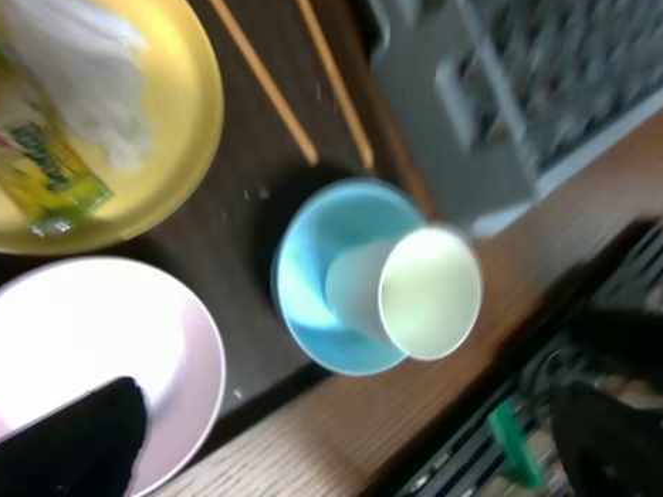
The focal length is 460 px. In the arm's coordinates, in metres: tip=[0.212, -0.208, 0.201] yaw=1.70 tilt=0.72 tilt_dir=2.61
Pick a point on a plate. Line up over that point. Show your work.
Plate: at (97, 320)
Where the gripper would land: (182, 326)
Offset right in the picture ≈ -0.046 m
Offset up in the picture ≈ 0.005 m
Picture right, in the arm's axes = (cos(yaw), sin(yaw)) = (cos(1.70), sin(1.70)) = (-0.129, 0.992)
Picture up, in the arm's axes = (-sin(yaw), cos(yaw)) = (-0.992, -0.129)
Move = offset right · picture right + offset up · picture up = -0.046 · (-0.129, 0.992) + 0.005 · (-0.992, -0.129) = (0.001, -0.046) m
Target = tip + move = (0.212, -0.208) + (0.001, -0.046) = (0.213, -0.254) m
Length of the move = √(0.001² + (-0.046)²) = 0.046 m
Already lined up (within 0.02 m)? 0.046 ≥ 0.02, so no
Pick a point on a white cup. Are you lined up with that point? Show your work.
White cup: at (403, 281)
Where the gripper would land: (182, 326)
Offset right in the picture ≈ 0.138 m
Offset up in the picture ≈ 0.028 m
Picture right, in the arm's axes = (cos(yaw), sin(yaw)) = (cos(1.70), sin(1.70)) = (-0.129, 0.992)
Picture up, in the arm's axes = (-sin(yaw), cos(yaw)) = (-0.992, -0.129)
Move = offset right · picture right + offset up · picture up = 0.138 · (-0.129, 0.992) + 0.028 · (-0.992, -0.129) = (-0.046, 0.133) m
Target = tip + move = (0.212, -0.208) + (-0.046, 0.133) = (0.166, -0.075) m
Length of the move = √((-0.046)² + 0.133²) = 0.141 m
Lined up (within 0.02 m)? 0.141 ≥ 0.02, so no
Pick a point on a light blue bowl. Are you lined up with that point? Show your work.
Light blue bowl: at (359, 212)
Where the gripper would land: (182, 326)
Offset right in the picture ≈ 0.113 m
Offset up in the picture ≈ 0.076 m
Picture right, in the arm's axes = (cos(yaw), sin(yaw)) = (cos(1.70), sin(1.70)) = (-0.129, 0.992)
Picture up, in the arm's axes = (-sin(yaw), cos(yaw)) = (-0.992, -0.129)
Move = offset right · picture right + offset up · picture up = 0.113 · (-0.129, 0.992) + 0.076 · (-0.992, -0.129) = (-0.090, 0.102) m
Target = tip + move = (0.212, -0.208) + (-0.090, 0.102) = (0.122, -0.106) m
Length of the move = √((-0.090)² + 0.102²) = 0.136 m
Lined up (within 0.02 m)? 0.136 ≥ 0.02, so no
